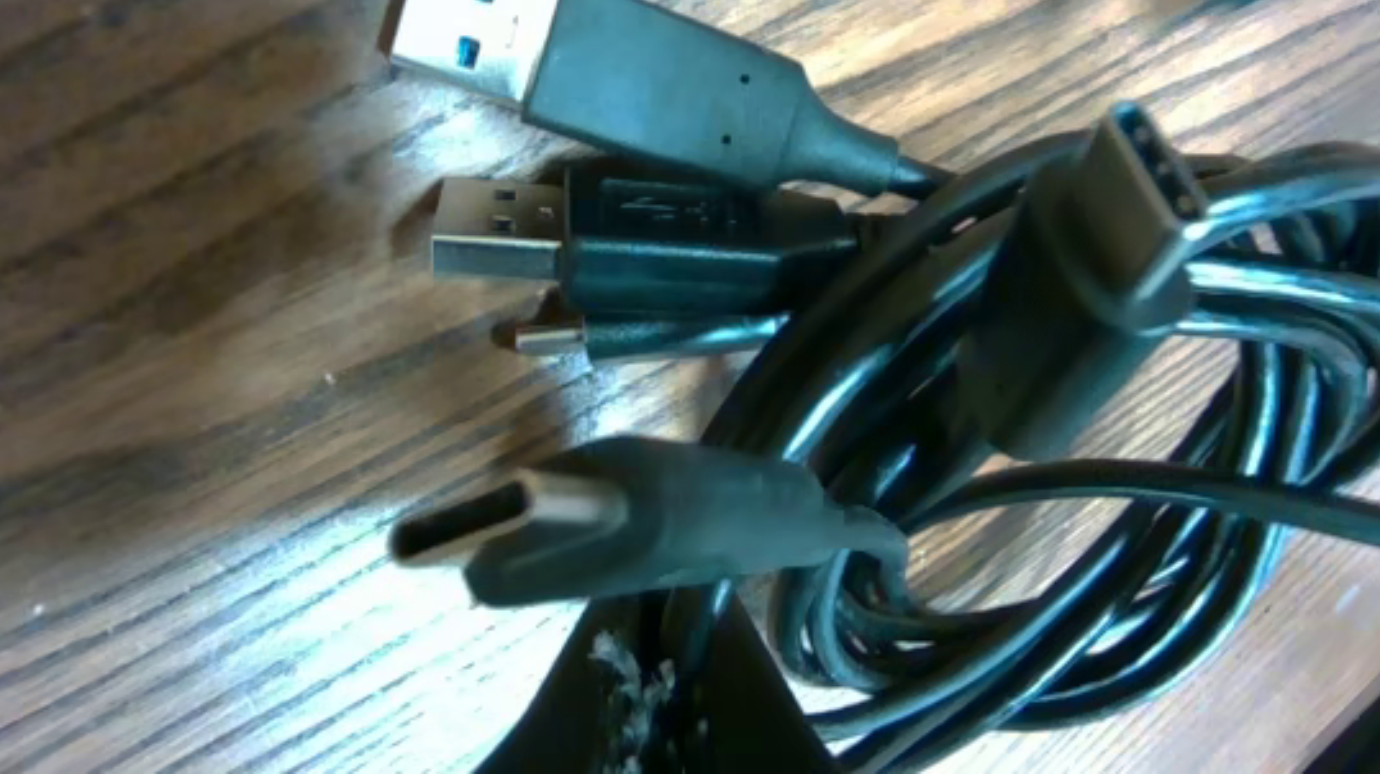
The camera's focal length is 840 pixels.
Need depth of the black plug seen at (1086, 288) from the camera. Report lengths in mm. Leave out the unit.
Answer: 70
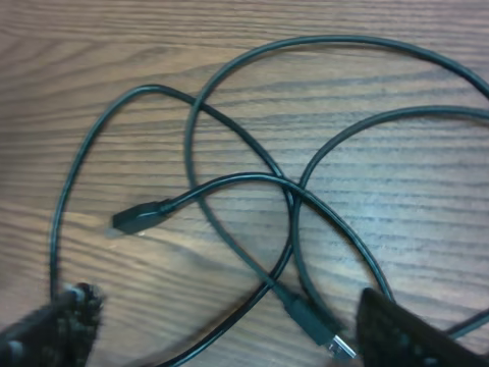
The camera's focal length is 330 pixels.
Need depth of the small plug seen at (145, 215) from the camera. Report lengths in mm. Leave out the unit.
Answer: 188
